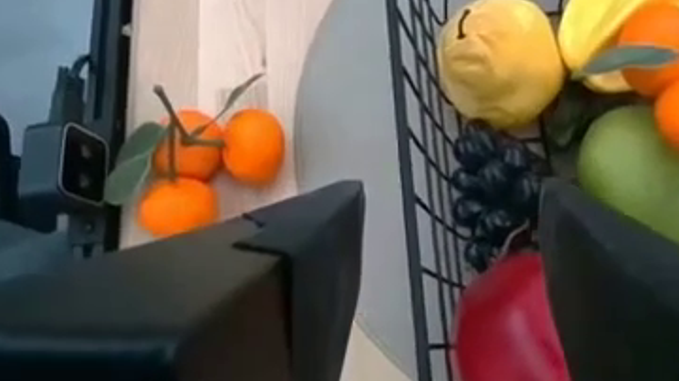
1. Would a stick that only spans the distance from the camera to the red apple near (x=519, y=353) be long enough to touch the yellow lemon near (x=500, y=61) from the camera?
No
2. If the yellow lemon near (x=500, y=61) were nudged slightly rightward in the image, would it get farther sideways from the green pear near (x=644, y=174)?
No
3. To tow the green pear near (x=644, y=174) over to the red apple near (x=519, y=353), which way should the robot drag it, right or left?
Left
4. As seen from the camera, a string stretched from the yellow lemon near (x=500, y=61) to the gripper would run in which direction, right or left?
Left
5. If a torch held at the camera lights two identical objects, which ends up lit more strongly, the red apple near (x=519, y=353) or the yellow lemon near (x=500, y=61)?
The red apple
